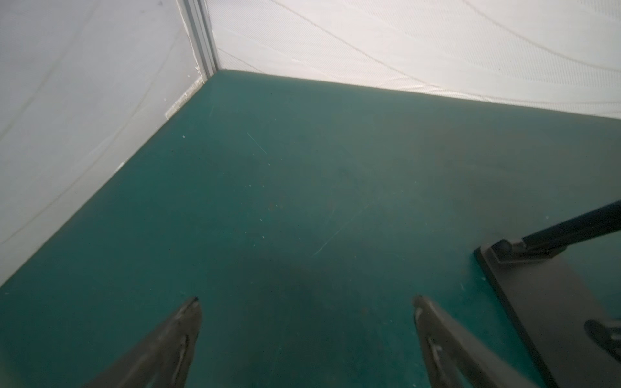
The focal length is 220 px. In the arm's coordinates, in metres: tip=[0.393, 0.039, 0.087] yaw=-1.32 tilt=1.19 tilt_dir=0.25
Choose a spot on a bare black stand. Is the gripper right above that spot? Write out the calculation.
Bare black stand: at (548, 302)
Spot straight below the gripper: (303, 344)
Error right in the picture ≈ 0.189 m
Error up in the picture ≈ 0.022 m
Picture right, in the arm's axes = (cos(yaw), sin(yaw)) = (cos(-1.32), sin(-1.32)) = (0.248, -0.969)
Picture up, in the arm's axes = (-sin(yaw), cos(yaw)) = (0.969, 0.248)
Move = error right × picture right + error up × picture up = 0.189 × (0.248, -0.969) + 0.022 × (0.969, 0.248) = (0.068, -0.178) m
Goal = tip + move = (0.393, 0.039) + (0.068, -0.178) = (0.461, -0.139) m
Length of the move = √(0.068² + (-0.178)²) = 0.191 m
Lined up (within 0.02 m)? 0.191 ≥ 0.02, so no
